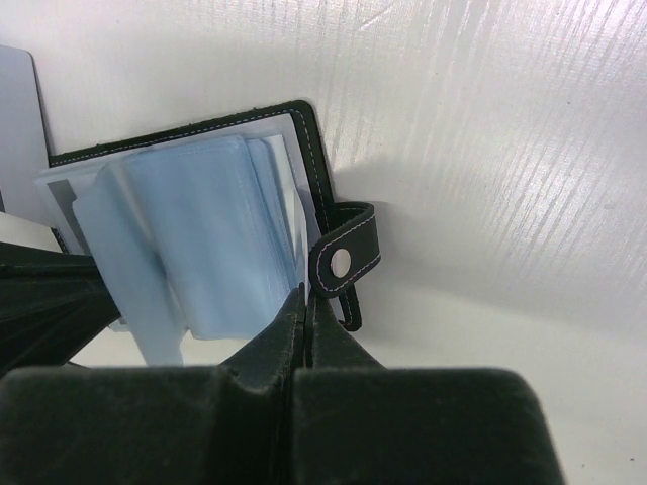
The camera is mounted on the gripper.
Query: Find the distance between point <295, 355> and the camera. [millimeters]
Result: approximately 86 mm
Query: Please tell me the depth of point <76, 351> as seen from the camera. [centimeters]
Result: approximately 17.9 cm
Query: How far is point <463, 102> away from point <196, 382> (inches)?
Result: approximately 5.1 in
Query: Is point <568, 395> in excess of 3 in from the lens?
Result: yes
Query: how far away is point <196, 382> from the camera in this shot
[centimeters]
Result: approximately 3.3 cm
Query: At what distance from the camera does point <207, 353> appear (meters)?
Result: approximately 0.229 m
